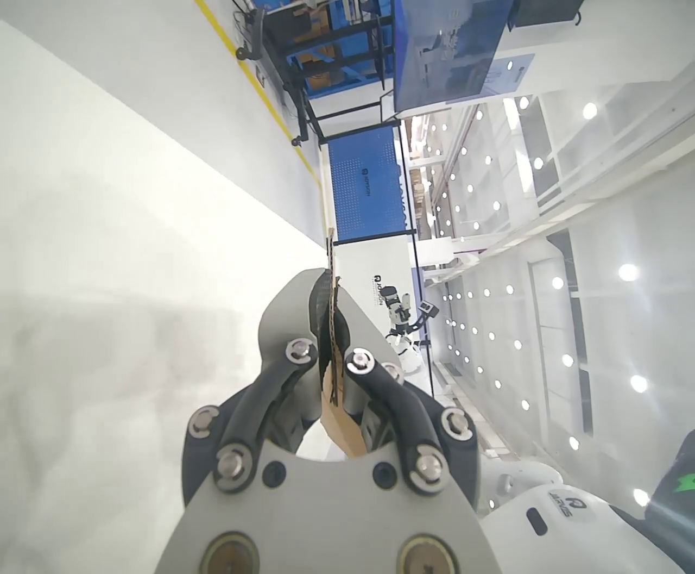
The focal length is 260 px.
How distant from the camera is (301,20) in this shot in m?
1.680

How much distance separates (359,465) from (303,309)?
0.063 m

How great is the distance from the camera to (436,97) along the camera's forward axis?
2.331 m

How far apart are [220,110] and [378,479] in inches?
70.81

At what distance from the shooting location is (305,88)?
270.1 centimetres

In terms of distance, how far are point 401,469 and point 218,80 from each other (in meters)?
1.921

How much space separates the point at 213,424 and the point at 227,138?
1727 mm

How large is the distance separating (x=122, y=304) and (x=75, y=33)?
3.612ft

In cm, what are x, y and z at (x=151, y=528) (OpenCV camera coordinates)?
(-13.7, 17.9, 17.9)

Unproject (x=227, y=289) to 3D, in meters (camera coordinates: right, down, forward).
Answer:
(-0.130, -0.003, 0.322)

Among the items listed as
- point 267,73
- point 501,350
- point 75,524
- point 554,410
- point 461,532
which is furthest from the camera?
point 501,350

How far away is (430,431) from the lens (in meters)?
0.067

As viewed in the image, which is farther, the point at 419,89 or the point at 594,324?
the point at 594,324

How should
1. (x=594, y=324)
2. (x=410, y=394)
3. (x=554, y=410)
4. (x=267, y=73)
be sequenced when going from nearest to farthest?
(x=410, y=394) → (x=267, y=73) → (x=594, y=324) → (x=554, y=410)

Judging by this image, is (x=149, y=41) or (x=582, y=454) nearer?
(x=149, y=41)

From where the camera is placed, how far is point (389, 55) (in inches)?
79.76

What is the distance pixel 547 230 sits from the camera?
4.455m

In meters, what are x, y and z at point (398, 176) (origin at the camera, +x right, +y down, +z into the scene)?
(0.867, -1.498, 3.358)

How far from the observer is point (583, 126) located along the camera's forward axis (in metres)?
3.077

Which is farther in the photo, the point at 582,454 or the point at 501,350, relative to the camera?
the point at 501,350

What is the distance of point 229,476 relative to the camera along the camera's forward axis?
55 mm

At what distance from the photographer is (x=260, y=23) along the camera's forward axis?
1609 mm

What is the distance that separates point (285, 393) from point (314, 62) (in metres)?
3.062
